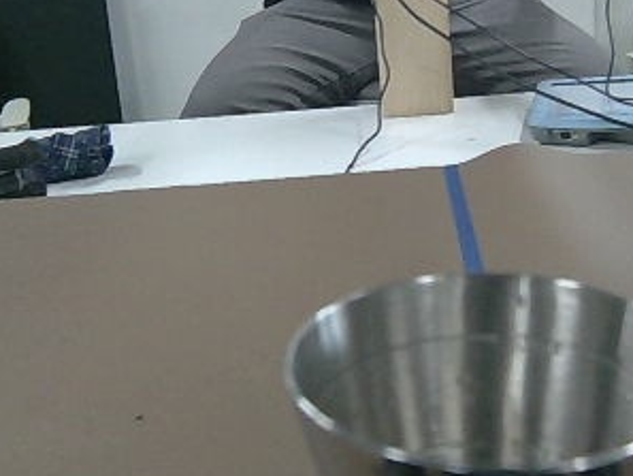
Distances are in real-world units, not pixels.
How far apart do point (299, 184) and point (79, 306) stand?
210 mm

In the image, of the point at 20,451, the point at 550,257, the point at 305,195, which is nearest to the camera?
the point at 20,451

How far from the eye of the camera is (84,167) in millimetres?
1147

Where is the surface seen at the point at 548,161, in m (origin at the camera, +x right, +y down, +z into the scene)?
(0.160, -0.053, 0.670)

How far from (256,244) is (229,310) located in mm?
91

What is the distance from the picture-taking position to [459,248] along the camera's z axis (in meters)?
0.545

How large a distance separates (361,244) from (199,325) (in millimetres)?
119

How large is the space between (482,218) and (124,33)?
6.954 ft

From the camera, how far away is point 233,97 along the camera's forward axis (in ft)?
4.780

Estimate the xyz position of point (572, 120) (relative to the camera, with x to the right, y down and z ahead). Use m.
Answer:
(0.286, -0.131, 1.085)

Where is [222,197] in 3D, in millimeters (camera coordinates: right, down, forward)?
(-63, -28, 683)

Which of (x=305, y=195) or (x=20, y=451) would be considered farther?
(x=305, y=195)

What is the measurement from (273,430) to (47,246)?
286 millimetres

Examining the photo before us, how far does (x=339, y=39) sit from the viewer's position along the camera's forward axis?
1.577 meters

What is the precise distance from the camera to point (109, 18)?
8.307ft

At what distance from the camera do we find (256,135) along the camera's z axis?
1283 millimetres

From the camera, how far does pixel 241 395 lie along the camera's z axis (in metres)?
0.417

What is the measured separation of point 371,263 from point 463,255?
5.0cm

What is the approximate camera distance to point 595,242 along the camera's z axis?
52.8 centimetres

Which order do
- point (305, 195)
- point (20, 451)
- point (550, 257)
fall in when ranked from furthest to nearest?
point (305, 195) > point (550, 257) > point (20, 451)

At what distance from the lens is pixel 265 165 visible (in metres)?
1.147
